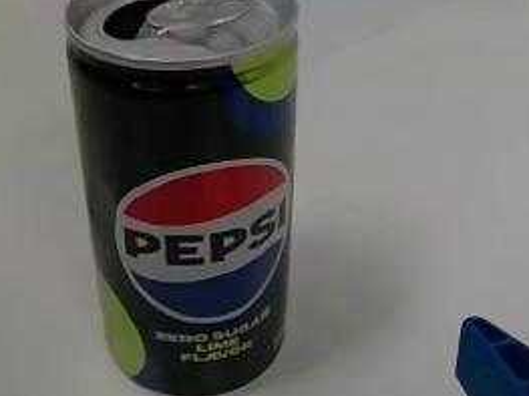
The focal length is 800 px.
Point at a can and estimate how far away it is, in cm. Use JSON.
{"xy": [184, 109], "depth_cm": 15.9}
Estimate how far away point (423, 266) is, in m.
0.248
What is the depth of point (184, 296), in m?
0.186
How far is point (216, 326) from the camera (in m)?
0.193
